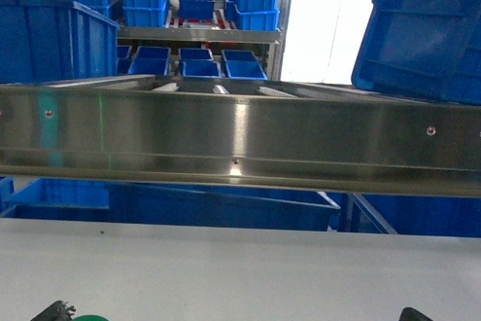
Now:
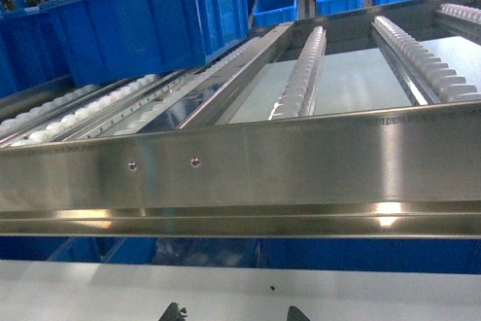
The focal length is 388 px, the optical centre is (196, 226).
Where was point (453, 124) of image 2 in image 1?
[210, 107]
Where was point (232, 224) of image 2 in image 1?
[73, 168]
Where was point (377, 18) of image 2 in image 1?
[214, 88]
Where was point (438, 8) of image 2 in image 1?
[256, 91]
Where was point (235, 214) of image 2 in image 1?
[76, 160]
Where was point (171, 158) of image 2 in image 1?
[30, 108]
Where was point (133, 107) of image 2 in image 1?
hidden
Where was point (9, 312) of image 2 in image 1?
out of view
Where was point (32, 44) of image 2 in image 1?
out of view
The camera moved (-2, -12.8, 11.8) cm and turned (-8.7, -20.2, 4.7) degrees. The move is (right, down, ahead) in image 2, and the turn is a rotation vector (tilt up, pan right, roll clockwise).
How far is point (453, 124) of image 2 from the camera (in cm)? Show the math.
Match in image 1: (210, 107)
Lens distortion: small
Without the rotation = (210, 107) rotated by (8.7, 20.2, -4.7) degrees = (346, 19)
Disparity in x = 346 - 453 = -107 px
Pixels from centre = 346 - 196 = 150 px
Depth = (focal length * move right - pixels from centre * move ahead) / disparity = (388 * (-2) - 150 * 11.8) / (-107) = (-776 - 1770) / (-107) = -2546 / (-107) = 23.8 cm
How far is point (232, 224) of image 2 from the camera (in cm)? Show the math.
Match in image 1: (73, 168)
Lens distortion: small
Without the rotation = (73, 168) rotated by (8.7, 20.2, -4.7) degrees = (206, 115)
Disparity in y = 115 - 224 = -109 px
Pixels from centre = 115 - 226 = -111 px
Depth = (focal length * move down - pixels from centre * move ahead) / disparity = (388 * (-12.8) - (-111) * 11.8) / (-109) = (-4966.4 - (-1309.8)) / (-109) = -3656.6 / (-109) = 33.5 cm
